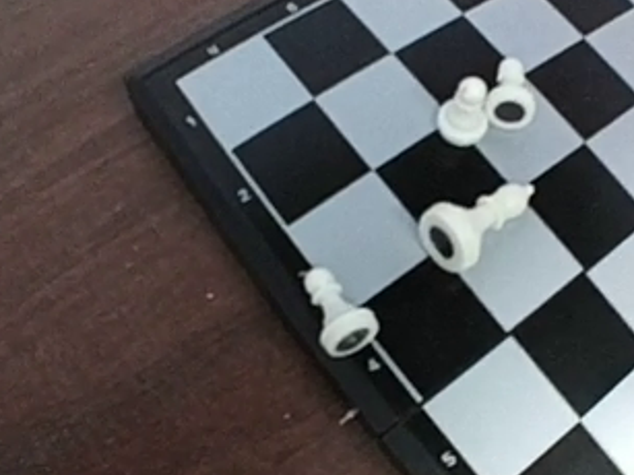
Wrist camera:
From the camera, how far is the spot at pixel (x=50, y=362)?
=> 207 millimeters
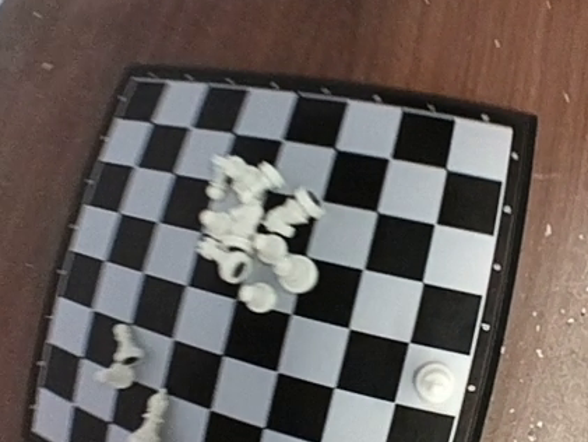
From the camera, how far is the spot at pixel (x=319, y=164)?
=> 263 millimeters
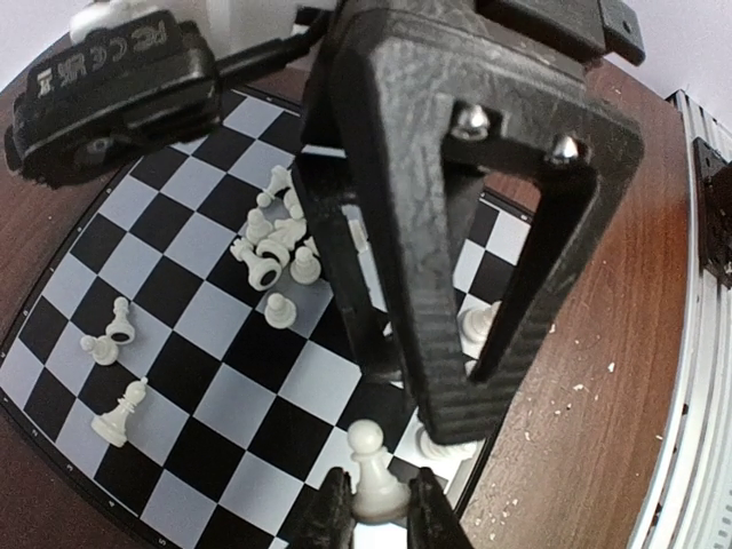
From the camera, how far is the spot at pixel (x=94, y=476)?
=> 147 millimeters
